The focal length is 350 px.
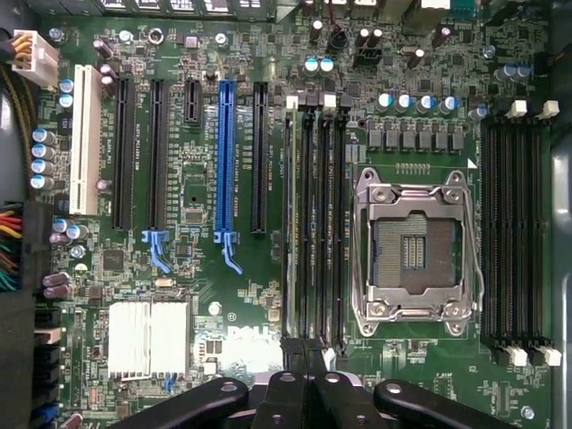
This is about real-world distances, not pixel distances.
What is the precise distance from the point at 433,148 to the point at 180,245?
0.17 m

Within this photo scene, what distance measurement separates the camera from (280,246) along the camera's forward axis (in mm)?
216

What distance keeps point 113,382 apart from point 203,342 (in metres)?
0.06

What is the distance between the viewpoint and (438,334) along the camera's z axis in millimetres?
218

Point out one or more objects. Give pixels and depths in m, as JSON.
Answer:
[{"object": "empty cpu socket", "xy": [413, 246], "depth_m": 0.217}, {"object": "motherboard", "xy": [242, 296], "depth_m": 0.214}]

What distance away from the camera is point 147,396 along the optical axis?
21.1 cm

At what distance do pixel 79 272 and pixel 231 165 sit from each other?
112 mm

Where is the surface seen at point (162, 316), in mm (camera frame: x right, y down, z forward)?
(-72, 57, 204)

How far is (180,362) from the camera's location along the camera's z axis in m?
0.20

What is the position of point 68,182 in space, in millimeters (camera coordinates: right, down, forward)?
(-132, -22, 212)

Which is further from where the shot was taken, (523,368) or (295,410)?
(523,368)

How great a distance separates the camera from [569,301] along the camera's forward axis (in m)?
0.21

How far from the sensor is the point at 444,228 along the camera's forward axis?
21.8 centimetres

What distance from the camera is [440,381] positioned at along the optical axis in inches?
8.57

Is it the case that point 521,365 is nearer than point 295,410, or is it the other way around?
point 295,410

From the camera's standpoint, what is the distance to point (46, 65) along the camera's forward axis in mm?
202

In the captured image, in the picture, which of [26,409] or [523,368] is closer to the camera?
[26,409]

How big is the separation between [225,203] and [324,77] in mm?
101
